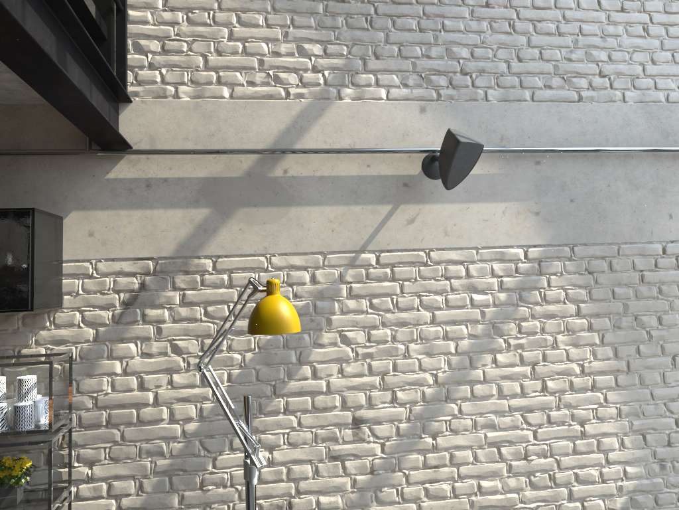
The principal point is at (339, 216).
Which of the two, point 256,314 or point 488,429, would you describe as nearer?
point 256,314

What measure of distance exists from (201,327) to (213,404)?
0.37m

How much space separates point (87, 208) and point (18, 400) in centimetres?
89

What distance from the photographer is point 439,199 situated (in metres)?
3.07

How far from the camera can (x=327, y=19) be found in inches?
121

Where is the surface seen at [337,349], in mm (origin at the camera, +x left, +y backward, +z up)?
(8, -2916, -659)

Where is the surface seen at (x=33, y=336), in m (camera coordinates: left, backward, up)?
(1.41, -2.71, -0.55)

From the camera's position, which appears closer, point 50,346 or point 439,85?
point 50,346

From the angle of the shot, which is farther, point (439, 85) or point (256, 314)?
point (439, 85)

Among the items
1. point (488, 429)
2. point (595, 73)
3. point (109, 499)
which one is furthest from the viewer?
point (595, 73)

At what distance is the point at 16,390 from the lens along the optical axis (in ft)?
8.18

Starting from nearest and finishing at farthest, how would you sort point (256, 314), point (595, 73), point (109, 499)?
point (256, 314)
point (109, 499)
point (595, 73)

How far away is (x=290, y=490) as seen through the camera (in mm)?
2810

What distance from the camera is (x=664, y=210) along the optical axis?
3267mm

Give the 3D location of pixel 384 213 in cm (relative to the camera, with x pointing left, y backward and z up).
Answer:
(-23, -302, 2)

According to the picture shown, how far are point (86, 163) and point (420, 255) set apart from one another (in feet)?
5.60

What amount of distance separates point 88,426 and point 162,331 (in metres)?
0.53

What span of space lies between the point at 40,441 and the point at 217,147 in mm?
1500

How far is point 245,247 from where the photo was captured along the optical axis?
290cm

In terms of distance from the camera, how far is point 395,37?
3.13 metres

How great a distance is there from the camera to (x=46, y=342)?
2713 mm

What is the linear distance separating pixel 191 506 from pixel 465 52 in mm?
2665

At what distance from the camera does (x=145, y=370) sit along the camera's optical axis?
109 inches
